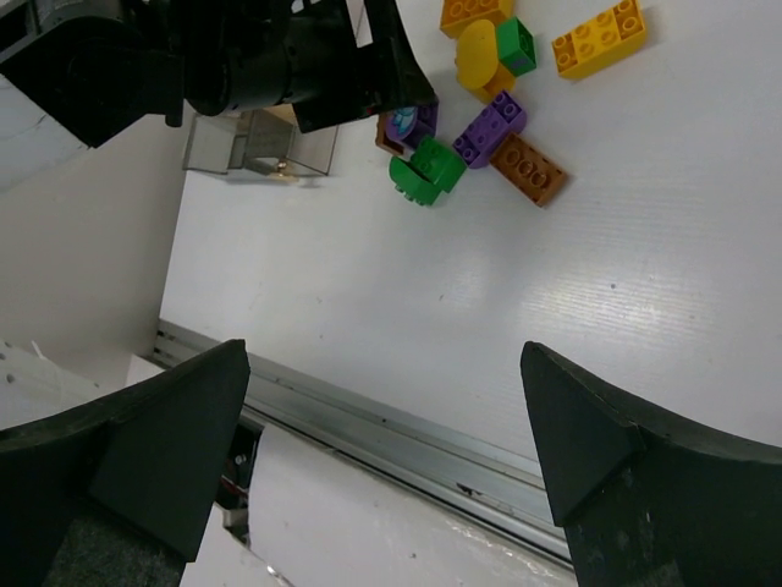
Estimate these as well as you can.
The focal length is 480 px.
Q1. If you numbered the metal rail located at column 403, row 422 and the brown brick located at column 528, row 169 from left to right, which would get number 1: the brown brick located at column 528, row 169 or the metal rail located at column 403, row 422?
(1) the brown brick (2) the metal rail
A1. 2

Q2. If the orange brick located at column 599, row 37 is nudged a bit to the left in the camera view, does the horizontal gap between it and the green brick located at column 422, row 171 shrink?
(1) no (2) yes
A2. 2

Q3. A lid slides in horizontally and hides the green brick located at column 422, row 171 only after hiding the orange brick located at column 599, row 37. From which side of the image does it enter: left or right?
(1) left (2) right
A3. 2

